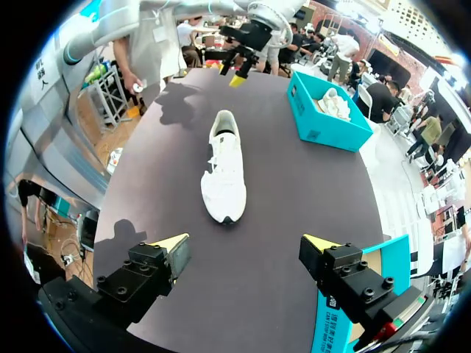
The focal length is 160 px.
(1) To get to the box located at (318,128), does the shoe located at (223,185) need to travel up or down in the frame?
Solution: up
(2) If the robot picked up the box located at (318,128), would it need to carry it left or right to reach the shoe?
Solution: left
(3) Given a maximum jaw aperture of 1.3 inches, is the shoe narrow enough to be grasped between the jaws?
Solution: No
